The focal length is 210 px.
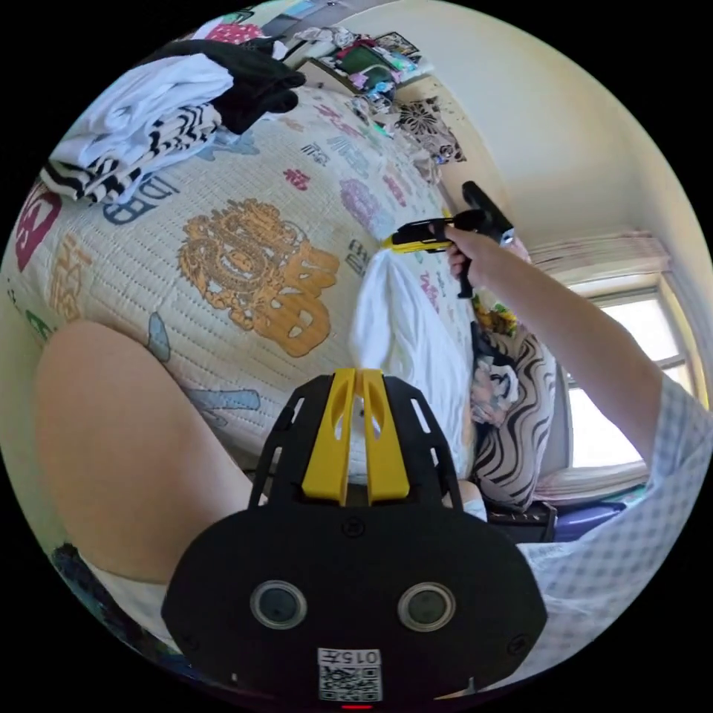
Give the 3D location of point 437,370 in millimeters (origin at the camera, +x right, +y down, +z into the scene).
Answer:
(187, 16, 487)

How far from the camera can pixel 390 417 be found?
8.7cm

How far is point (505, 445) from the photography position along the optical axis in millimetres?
664

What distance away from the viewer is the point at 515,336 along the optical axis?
128.9 centimetres

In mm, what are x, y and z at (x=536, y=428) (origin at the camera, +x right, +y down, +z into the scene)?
(759, 275, 680)

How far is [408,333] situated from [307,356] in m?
0.218

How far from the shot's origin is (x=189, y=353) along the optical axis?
12.8cm

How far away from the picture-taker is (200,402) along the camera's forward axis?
0.142 metres

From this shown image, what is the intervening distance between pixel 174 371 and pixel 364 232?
360mm

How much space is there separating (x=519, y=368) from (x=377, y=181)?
41.88 inches

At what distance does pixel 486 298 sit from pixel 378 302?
3.542ft

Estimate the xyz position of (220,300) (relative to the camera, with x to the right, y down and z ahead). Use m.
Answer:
(-0.119, -0.055, 0.150)

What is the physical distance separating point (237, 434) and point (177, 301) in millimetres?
128

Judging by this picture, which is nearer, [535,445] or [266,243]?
[266,243]

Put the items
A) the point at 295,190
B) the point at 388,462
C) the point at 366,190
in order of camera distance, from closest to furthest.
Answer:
1. the point at 388,462
2. the point at 295,190
3. the point at 366,190

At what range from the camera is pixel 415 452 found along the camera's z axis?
0.072m

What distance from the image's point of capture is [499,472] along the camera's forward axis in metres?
0.605

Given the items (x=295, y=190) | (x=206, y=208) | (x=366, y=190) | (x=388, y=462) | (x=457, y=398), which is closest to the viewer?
(x=388, y=462)

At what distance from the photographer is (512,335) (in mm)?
1280

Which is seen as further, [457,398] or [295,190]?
[457,398]

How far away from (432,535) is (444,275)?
0.798 metres

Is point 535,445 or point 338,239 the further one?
point 535,445

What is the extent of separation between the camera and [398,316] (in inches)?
13.83
